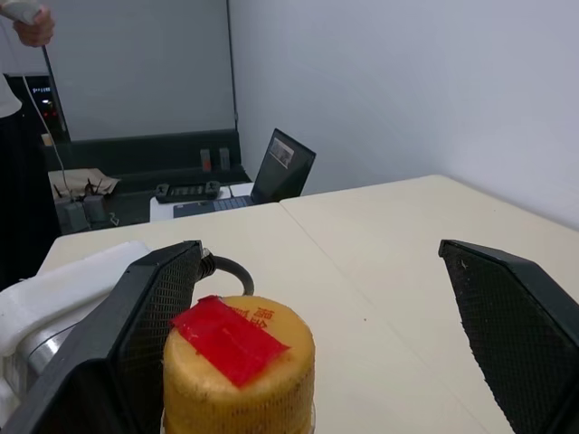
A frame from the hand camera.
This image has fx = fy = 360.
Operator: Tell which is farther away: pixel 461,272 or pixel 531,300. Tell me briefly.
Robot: Pixel 461,272 sits farther back.
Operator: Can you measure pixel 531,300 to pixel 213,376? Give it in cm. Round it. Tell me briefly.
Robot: Roughly 6 cm in a straight line.
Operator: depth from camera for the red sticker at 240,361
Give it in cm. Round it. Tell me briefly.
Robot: That's 6 cm.
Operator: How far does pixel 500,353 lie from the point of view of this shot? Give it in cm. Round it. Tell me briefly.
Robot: It's roughly 8 cm from the lens.
